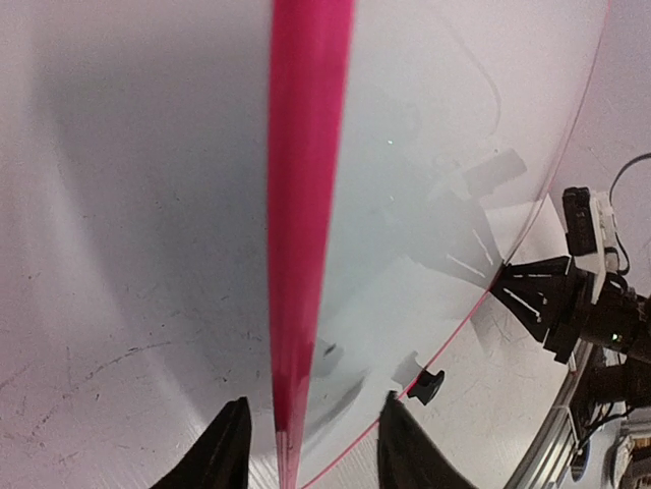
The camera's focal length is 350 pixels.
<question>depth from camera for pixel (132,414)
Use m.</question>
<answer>Around 0.151m.</answer>
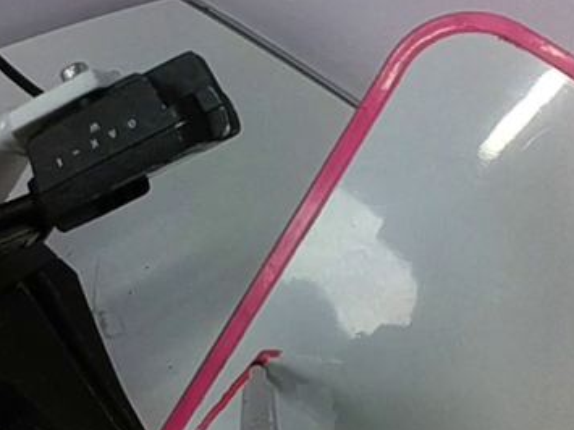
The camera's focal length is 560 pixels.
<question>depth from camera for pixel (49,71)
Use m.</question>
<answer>Around 0.526m.</answer>
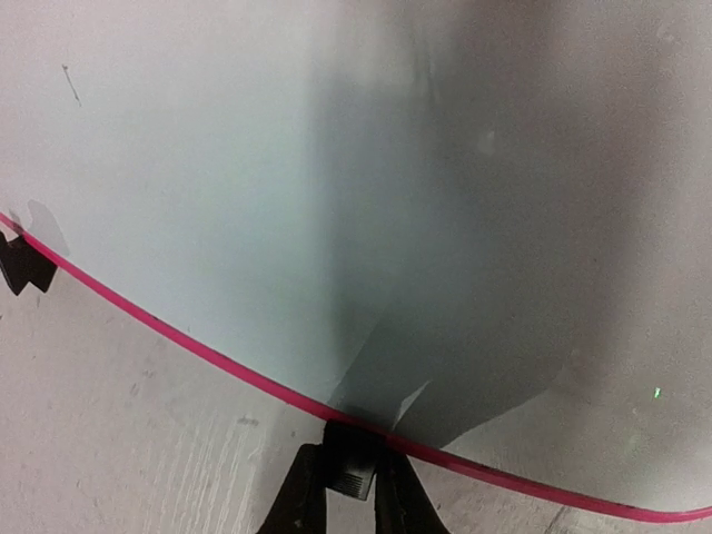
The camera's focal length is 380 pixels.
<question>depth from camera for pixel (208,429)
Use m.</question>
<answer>Around 0.116m.</answer>
